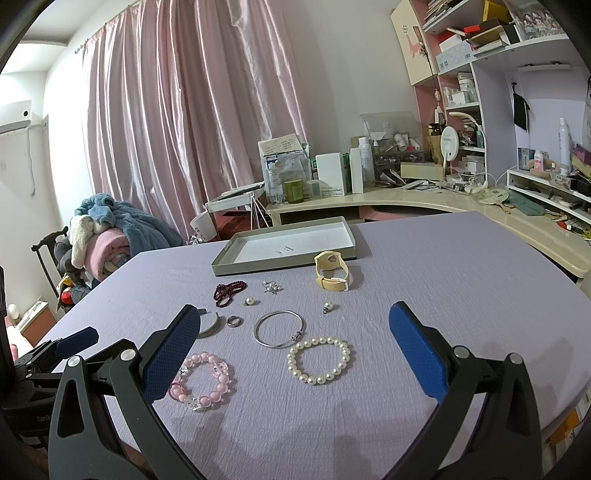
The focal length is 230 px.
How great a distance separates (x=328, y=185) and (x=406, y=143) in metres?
0.55

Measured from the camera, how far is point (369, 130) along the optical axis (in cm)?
110.1

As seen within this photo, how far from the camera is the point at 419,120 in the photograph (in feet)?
3.51

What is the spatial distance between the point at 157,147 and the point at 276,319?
4.425ft

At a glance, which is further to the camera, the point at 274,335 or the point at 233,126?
the point at 233,126

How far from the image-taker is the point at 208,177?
1.21 metres

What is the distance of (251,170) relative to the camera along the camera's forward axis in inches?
48.13

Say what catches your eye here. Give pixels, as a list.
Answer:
- pearl bracelet (320,360)

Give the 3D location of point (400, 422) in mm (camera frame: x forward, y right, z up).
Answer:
(137, 94, -161)

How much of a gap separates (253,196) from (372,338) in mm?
736

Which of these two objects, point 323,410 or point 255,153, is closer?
point 323,410

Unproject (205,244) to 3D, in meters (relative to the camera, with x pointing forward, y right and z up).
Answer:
(0.667, -0.276, -0.013)

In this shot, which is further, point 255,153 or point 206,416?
point 255,153

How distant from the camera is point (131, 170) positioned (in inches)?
48.48

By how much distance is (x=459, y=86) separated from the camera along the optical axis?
0.69m

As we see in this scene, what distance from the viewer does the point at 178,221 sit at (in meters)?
1.31

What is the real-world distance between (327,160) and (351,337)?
0.81 m

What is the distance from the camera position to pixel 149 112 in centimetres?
105.2
